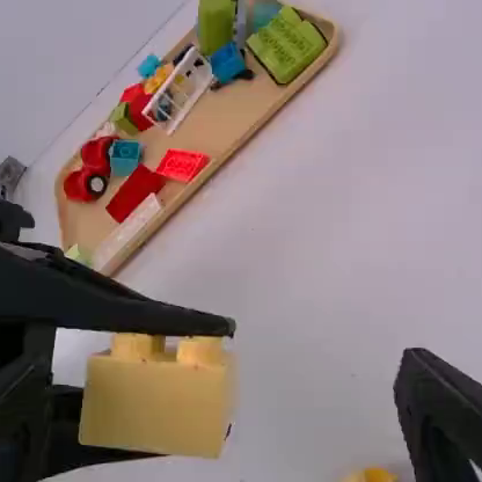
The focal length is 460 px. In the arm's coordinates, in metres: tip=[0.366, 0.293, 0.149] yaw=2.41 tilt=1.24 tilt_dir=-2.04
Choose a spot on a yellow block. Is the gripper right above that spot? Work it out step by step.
Yellow block: at (153, 397)
Where the gripper would land: below the image
Gap right in the image ≈ -0.021 m
Gap up in the image ≈ -0.001 m
Image right, in the arm's axes = (cos(yaw), sin(yaw)) = (cos(2.41), sin(2.41)) = (-0.744, 0.668)
Image up, in the arm's axes = (-sin(yaw), cos(yaw)) = (-0.668, -0.744)
Move = gap right · image right + gap up · image up = -0.021 · (-0.744, 0.668) + (-0.001) · (-0.668, -0.744) = (0.016, -0.013) m
Target = tip + move = (0.366, 0.293) + (0.016, -0.013) = (0.382, 0.280) m
Length of the move = √(0.016² + (-0.013)²) = 0.021 m
Lined up (within 0.02 m)? 0.021 ≥ 0.02, so no
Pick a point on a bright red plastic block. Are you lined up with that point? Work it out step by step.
Bright red plastic block: at (181, 166)
Where the gripper would land: below the image
Gap right in the image ≈ -0.175 m
Gap up in the image ≈ 0.297 m
Image right, in the arm's axes = (cos(yaw), sin(yaw)) = (cos(2.41), sin(2.41)) = (-0.744, 0.668)
Image up, in the arm's axes = (-sin(yaw), cos(yaw)) = (-0.668, -0.744)
Move = gap right · image right + gap up · image up = -0.175 · (-0.744, 0.668) + 0.297 · (-0.668, -0.744) = (-0.068, -0.338) m
Target = tip + move = (0.366, 0.293) + (-0.068, -0.338) = (0.298, -0.045) m
Length of the move = √((-0.068)² + (-0.338)²) = 0.345 m
Lined up (within 0.02 m)? 0.345 ≥ 0.02, so no
